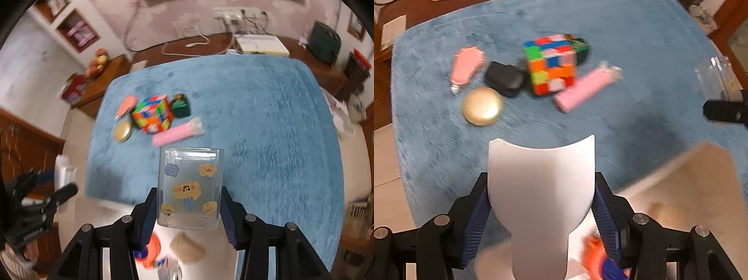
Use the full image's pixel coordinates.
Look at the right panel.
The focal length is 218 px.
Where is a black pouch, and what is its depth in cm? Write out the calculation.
Pixel: (505, 80)
Edge pixels: (498, 91), (511, 65)
Apparent span = √((511 - 498)² + (91 - 65)²) = 29 px
True span ≈ 4.1 cm
Depth = focal length × true span / apparent span = 218 × 4.1 / 29 = 30.8 cm
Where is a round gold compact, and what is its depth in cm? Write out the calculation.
Pixel: (483, 107)
Edge pixels: (470, 123), (493, 89)
Apparent span = √((493 - 470)² + (123 - 89)²) = 41 px
True span ≈ 5.4 cm
Depth = focal length × true span / apparent span = 218 × 5.4 / 41 = 28.7 cm
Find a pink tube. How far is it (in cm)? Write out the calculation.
Pixel: (581, 92)
Edge pixels: (582, 76), (594, 95)
Apparent span = √((594 - 582)² + (95 - 76)²) = 22 px
True span ≈ 3.0 cm
Depth = focal length × true span / apparent span = 218 × 3.0 / 22 = 29.7 cm
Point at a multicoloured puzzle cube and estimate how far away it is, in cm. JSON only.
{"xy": [551, 64], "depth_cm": 25.4}
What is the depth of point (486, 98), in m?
0.278
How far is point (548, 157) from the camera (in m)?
0.104
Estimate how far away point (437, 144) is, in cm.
27.2
